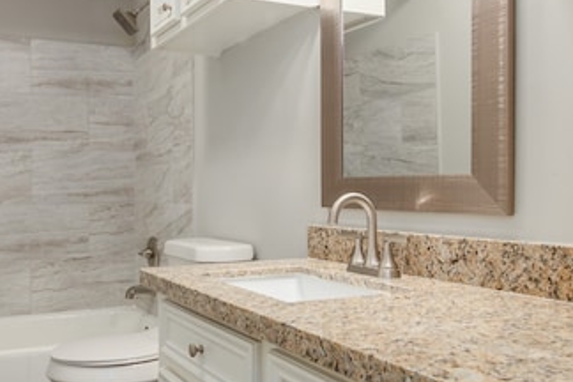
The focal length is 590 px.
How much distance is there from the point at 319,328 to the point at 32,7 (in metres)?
3.06

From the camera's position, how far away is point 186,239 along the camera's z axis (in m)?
2.61

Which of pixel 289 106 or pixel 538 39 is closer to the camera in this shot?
pixel 538 39

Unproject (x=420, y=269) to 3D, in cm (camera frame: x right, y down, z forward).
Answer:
(31, 19, 147)

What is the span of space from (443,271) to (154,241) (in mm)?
1936

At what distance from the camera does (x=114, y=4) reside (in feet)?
11.5

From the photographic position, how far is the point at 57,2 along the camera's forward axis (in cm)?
332

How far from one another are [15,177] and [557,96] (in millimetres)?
2806

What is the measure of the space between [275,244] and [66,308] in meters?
1.80

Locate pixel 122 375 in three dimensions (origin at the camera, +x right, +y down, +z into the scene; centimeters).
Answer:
(-57, 65, 197)

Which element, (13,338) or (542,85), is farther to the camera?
(13,338)

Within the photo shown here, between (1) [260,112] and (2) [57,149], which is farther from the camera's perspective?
(2) [57,149]

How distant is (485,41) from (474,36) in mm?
35

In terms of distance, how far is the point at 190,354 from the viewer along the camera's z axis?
4.32 ft

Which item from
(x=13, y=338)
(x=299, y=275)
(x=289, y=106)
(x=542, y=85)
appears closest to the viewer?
(x=542, y=85)

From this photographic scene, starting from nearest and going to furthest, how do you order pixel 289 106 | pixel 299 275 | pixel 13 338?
pixel 299 275
pixel 289 106
pixel 13 338

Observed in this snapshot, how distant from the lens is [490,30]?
53.9 inches

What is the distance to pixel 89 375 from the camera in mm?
1948

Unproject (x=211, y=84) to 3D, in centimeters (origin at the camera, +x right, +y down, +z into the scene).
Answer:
(-33, -46, 251)

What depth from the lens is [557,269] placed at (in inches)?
47.0

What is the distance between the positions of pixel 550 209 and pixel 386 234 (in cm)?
40

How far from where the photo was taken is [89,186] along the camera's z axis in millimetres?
3395

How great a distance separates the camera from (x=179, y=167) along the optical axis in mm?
2869
